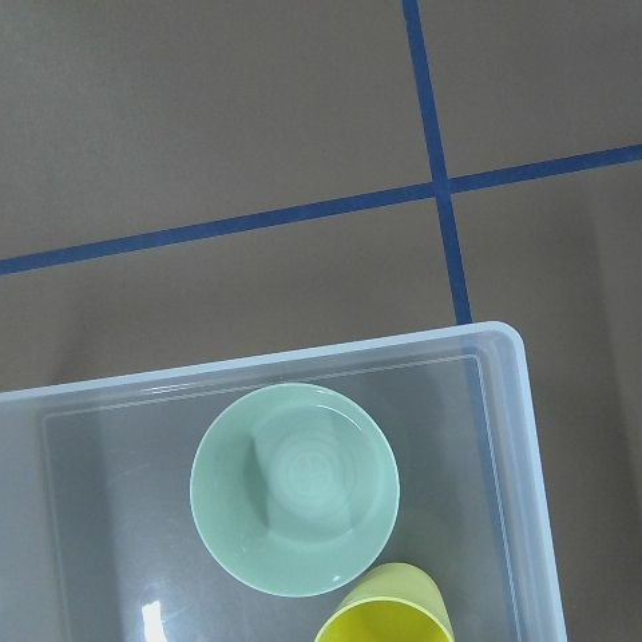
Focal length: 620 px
| width (the bowl at (296, 478)) | 12.4cm |
| the bowl at (296, 478) depth (from camera) | 39.1cm |
